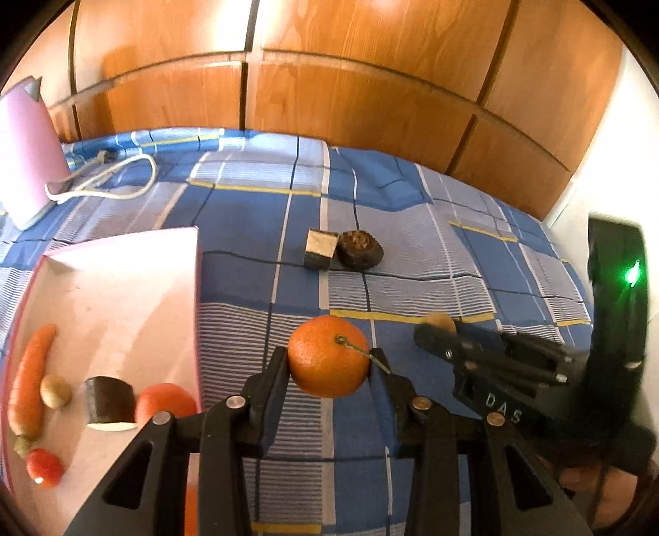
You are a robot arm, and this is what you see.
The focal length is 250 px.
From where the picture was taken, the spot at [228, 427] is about 6.1 centimetres away.
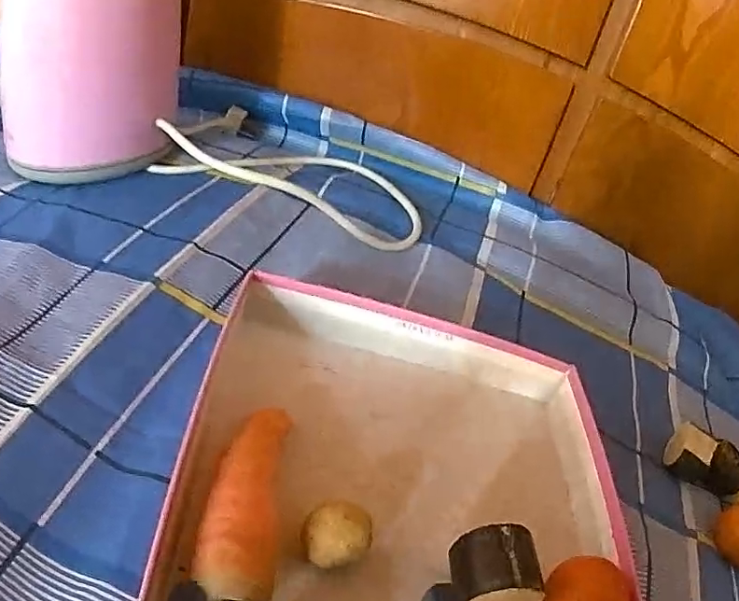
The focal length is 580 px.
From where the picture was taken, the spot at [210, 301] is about 30.9 centimetres away.
